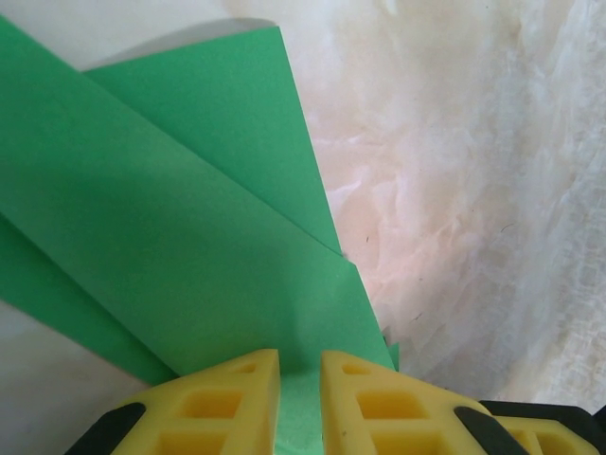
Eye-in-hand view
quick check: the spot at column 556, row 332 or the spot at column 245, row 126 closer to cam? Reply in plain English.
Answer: In the depth comparison of the spot at column 556, row 332 and the spot at column 245, row 126, the closer one is the spot at column 245, row 126.
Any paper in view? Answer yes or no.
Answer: yes
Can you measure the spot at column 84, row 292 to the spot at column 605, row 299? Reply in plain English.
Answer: The spot at column 84, row 292 and the spot at column 605, row 299 are 41.4 cm apart.
